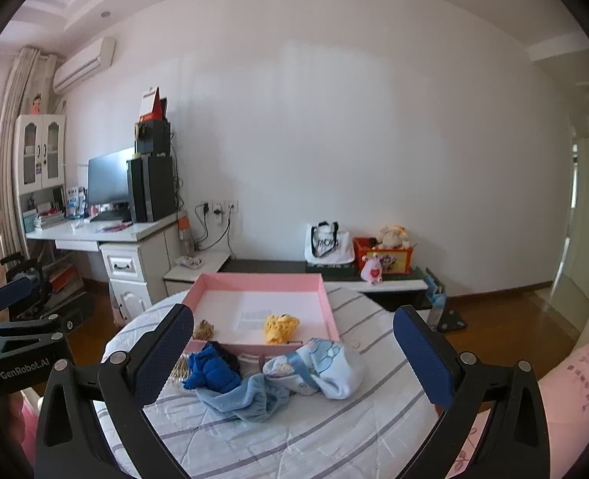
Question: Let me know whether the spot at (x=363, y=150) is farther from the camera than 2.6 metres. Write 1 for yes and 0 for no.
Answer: 0

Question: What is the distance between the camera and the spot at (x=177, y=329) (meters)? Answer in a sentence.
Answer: The camera is 0.09 metres from the spot at (x=177, y=329).

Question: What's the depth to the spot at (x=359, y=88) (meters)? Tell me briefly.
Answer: Somewhere near 1.28 metres.

